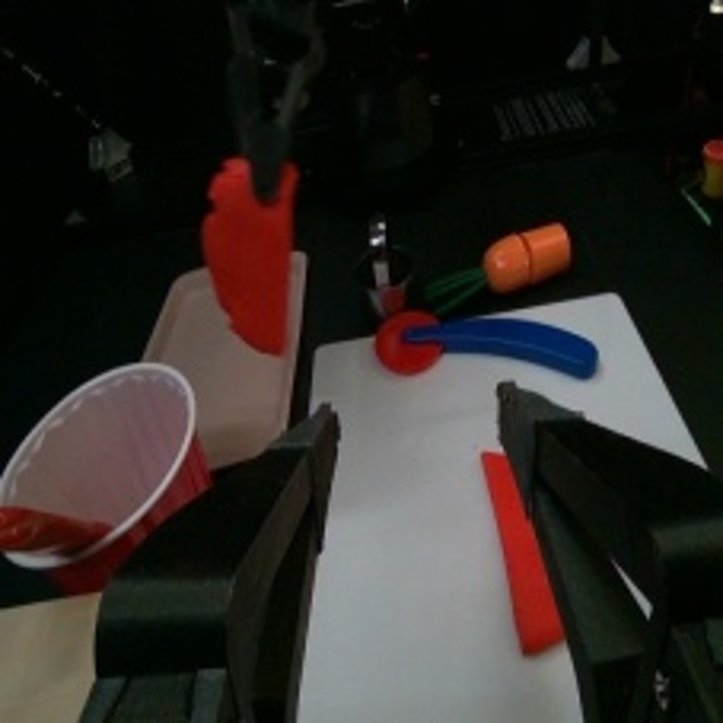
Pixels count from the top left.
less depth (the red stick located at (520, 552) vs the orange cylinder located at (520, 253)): red stick
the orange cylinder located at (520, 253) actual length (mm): 93
